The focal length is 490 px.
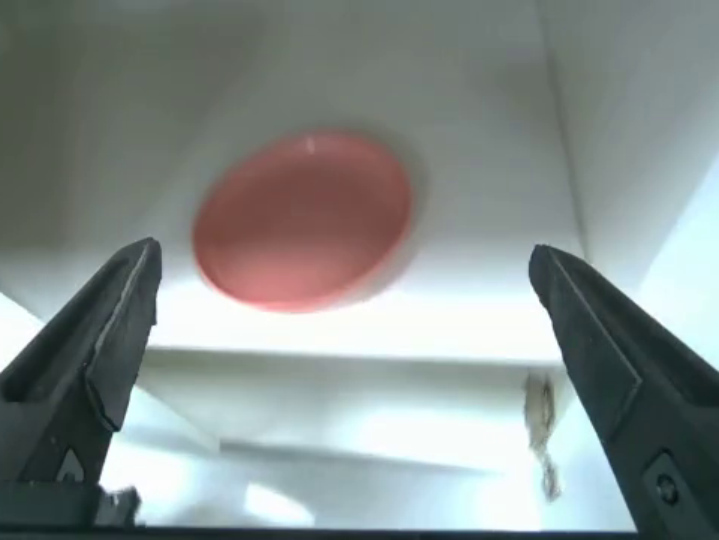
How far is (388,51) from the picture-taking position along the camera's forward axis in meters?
0.541

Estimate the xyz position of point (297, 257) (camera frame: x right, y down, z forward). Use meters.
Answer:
(-0.047, -0.009, 0.364)

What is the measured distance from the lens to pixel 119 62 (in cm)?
61.4

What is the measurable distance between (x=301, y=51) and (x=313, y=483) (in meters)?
0.558

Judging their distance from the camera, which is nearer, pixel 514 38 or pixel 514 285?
pixel 514 285

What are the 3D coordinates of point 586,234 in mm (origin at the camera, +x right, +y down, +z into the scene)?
(159, -25, 360)

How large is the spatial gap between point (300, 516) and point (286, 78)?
55.7 centimetres

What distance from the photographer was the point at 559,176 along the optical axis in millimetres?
404

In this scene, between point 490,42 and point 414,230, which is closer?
point 414,230

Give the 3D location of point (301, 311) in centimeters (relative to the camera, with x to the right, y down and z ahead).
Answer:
(-4.1, 2.9, 34.1)

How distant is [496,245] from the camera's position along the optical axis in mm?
369

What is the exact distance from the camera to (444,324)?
0.334m

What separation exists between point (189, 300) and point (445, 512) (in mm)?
439

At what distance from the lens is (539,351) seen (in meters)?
0.316

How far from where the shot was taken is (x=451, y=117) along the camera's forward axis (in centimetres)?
46.4

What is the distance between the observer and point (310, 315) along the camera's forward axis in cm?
35.0

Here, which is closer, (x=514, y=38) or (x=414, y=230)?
(x=414, y=230)

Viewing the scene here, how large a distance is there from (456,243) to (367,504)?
432 millimetres

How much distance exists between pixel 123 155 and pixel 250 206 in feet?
0.680

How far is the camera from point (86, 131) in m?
0.533

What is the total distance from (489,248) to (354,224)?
0.330 ft
